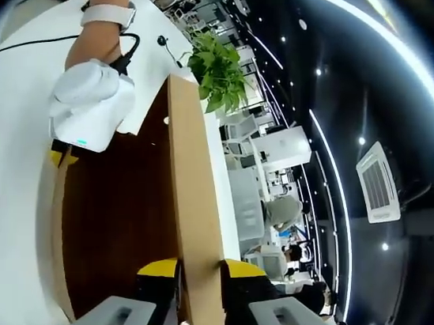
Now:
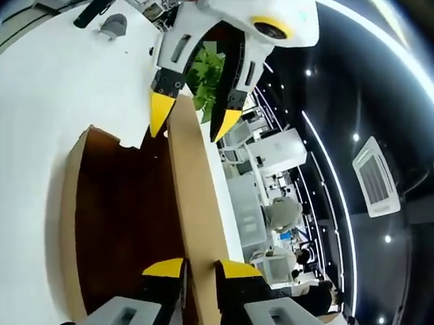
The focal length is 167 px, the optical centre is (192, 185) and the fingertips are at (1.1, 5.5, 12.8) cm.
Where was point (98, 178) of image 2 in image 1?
[92, 164]
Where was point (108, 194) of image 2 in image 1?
[102, 181]
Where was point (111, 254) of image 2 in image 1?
[102, 240]
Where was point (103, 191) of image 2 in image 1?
[96, 178]
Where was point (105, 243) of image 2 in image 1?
[97, 229]
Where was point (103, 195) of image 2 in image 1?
[97, 182]
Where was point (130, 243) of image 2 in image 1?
[122, 229]
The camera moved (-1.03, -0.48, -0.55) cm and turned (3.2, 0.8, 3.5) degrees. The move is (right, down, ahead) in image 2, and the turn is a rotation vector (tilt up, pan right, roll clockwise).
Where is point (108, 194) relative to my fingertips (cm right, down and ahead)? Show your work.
In image 1: (102, 181)
Lens distortion: too large to triangulate
Estimated depth ~ 29.3 cm
Right of the camera ~ -16.0 cm
Down from the camera ~ 1.8 cm
From the fingertips = (right, down, depth) - fingertips = (-16.0, 1.8, 29.3) - (1.1, 5.5, 12.8) = (-17.1, -3.7, 16.5) cm
Would the fingertips close on that exact spot? no
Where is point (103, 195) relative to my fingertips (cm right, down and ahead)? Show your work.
In image 1: (97, 182)
Lens distortion: too large to triangulate
Estimated depth ~ 28.5 cm
Right of the camera ~ -16.7 cm
Down from the camera ~ 2.0 cm
From the fingertips = (right, down, depth) - fingertips = (-16.7, 2.0, 28.5) - (1.1, 5.5, 12.8) = (-17.8, -3.5, 15.7) cm
Would the fingertips close on that exact spot? no
